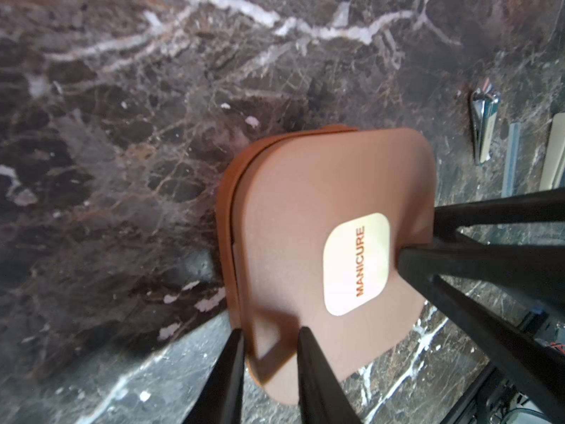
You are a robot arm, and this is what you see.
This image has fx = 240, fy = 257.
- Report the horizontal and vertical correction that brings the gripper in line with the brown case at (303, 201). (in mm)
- Go 12 millimeters to the right and 51 millimeters up.
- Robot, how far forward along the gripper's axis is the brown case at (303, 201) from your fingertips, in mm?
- Close to 14 millimeters.
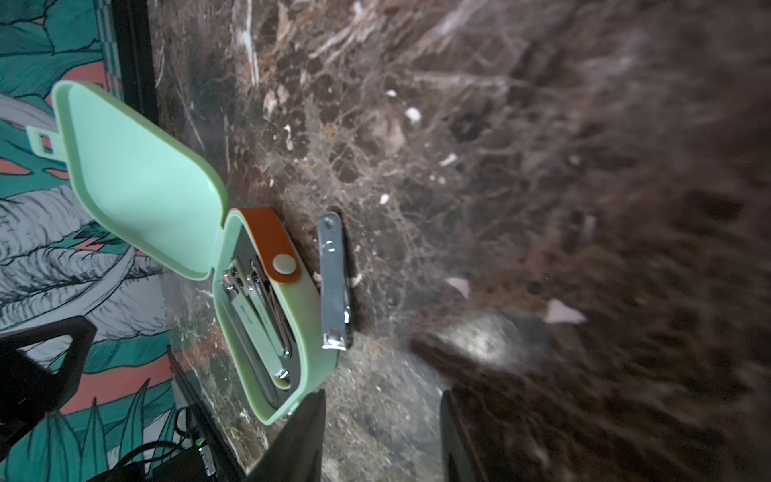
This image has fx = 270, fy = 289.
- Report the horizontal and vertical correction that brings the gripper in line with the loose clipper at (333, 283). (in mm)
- Go 23 millimeters to the left and 18 millimeters up.
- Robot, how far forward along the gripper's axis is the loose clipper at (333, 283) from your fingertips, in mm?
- Close to 41 millimeters.
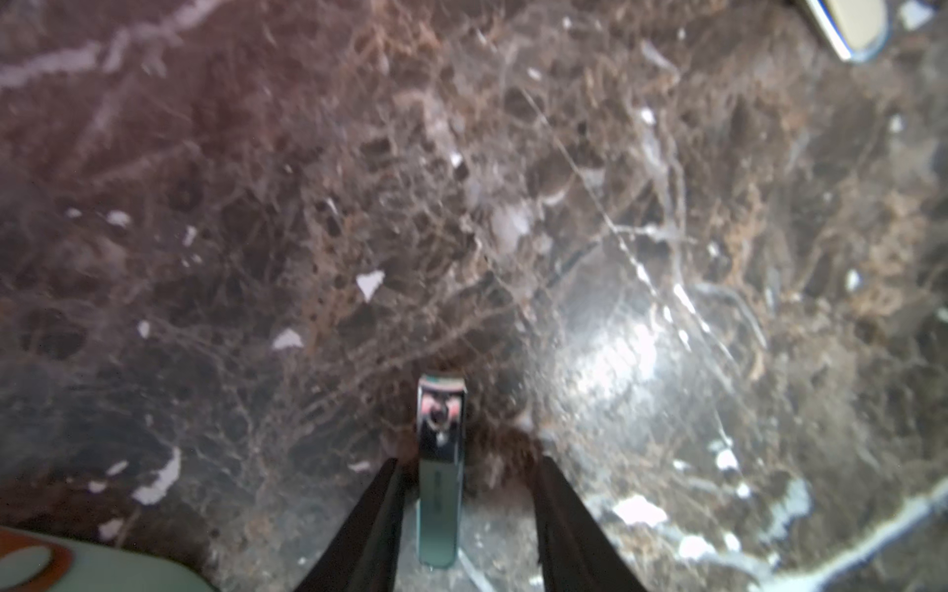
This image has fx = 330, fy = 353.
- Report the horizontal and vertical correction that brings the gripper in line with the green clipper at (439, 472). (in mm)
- Go 7 millimeters to the left and 7 millimeters up.
